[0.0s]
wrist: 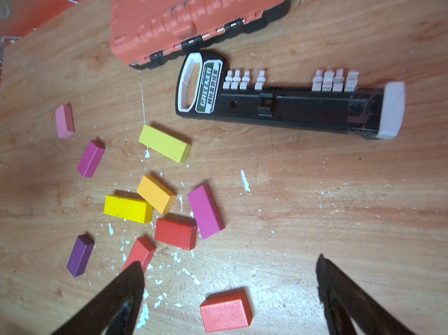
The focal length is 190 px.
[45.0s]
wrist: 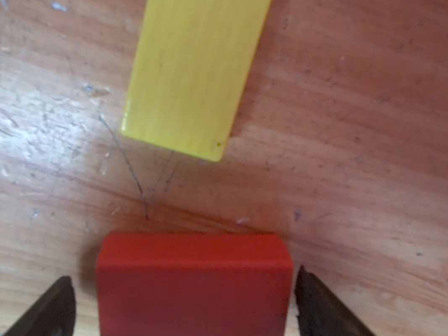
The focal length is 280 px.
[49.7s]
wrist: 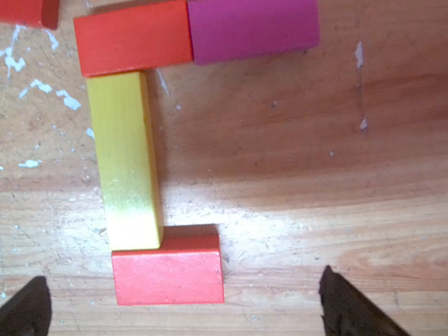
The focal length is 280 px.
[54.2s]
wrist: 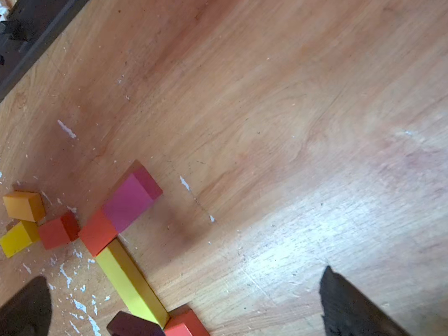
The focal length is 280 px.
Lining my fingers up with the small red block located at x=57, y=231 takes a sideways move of 0.149 m left.
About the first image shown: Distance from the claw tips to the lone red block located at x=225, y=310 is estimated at 0.169 m.
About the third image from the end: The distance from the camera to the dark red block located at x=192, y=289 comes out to 0.086 m.
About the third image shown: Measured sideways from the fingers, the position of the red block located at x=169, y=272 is 0.011 m left.
